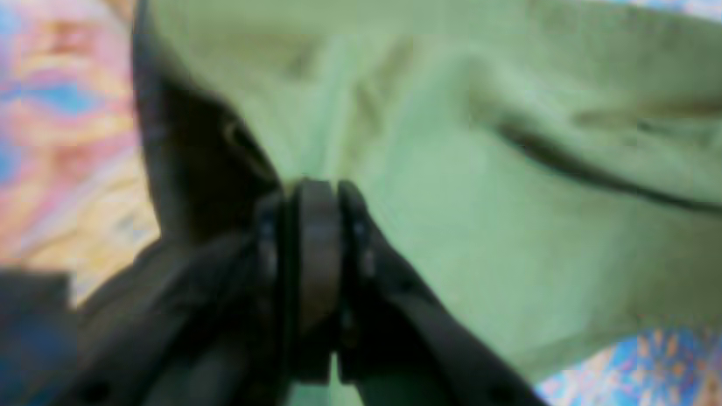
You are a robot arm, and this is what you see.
Q1. what depth is point (499, 145) at
Report lengths in inches. Answer in a sentence.
A1. Point (499, 145) is at a depth of 9.1 in.

Q2. what depth is point (399, 393) at
Report lengths in inches. Answer in a sentence.
A2. Point (399, 393) is at a depth of 3.2 in.

Q3. what depth is point (64, 260) at
Report lengths in inches. Answer in a sentence.
A3. Point (64, 260) is at a depth of 5.9 in.

Q4. what depth is point (676, 226) at
Report lengths in inches. Answer in a sentence.
A4. Point (676, 226) is at a depth of 11.3 in.

Q5. what depth is point (544, 346) at
Report lengths in inches. Answer in a sentence.
A5. Point (544, 346) is at a depth of 9.7 in.

Q6. what depth is point (638, 174) at
Report lengths in inches. Answer in a sentence.
A6. Point (638, 174) is at a depth of 10.5 in.

Q7. Looking at this photo, what's the depth of point (59, 207) (inches)? Answer in a sentence.
A7. The range from the camera to point (59, 207) is 5.9 in.

